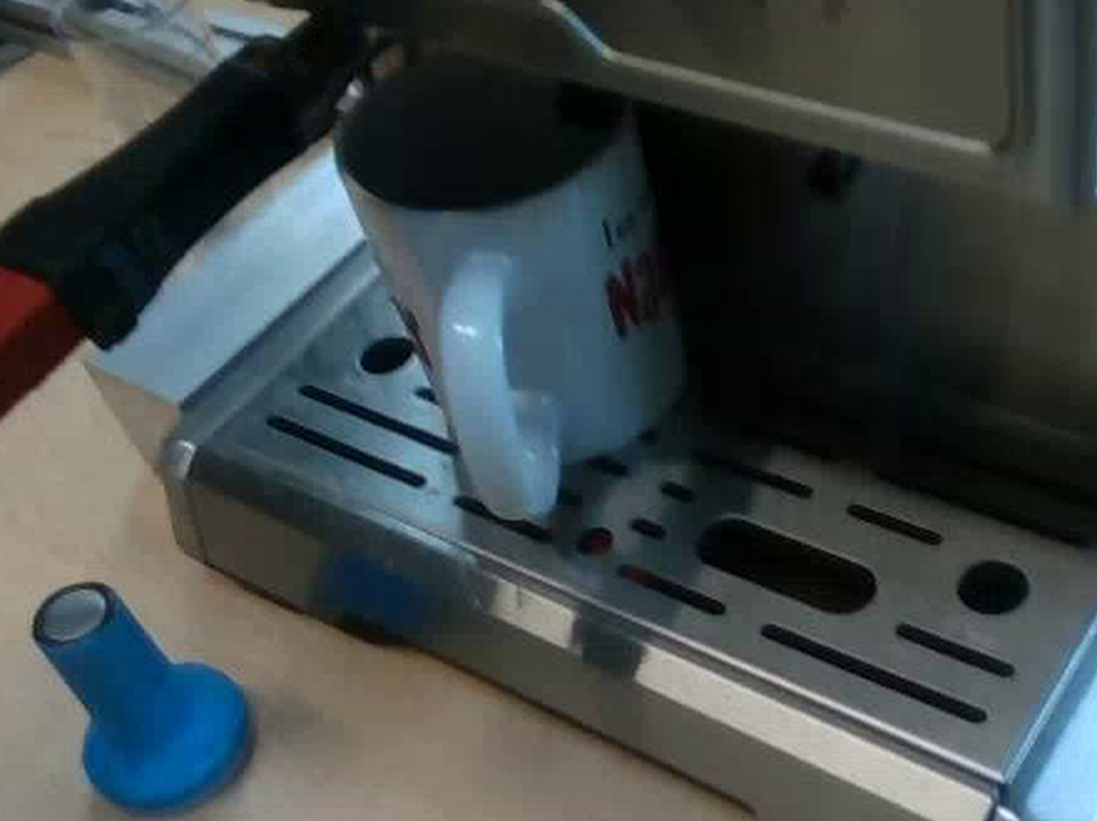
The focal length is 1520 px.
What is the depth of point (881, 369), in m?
0.458
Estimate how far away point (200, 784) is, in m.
0.459
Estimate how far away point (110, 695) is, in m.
0.438
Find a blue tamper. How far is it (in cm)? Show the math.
Location: (150, 715)
Endpoints: (32, 637), (227, 782)
Size in pixels = √((227 - 32)² + (782 - 637)²) = 243 px
Physical size ≈ 7.4 cm
Distance = focal length · physical size / size in pixels = 1520 · 7.4 / 243 = 46.3 cm
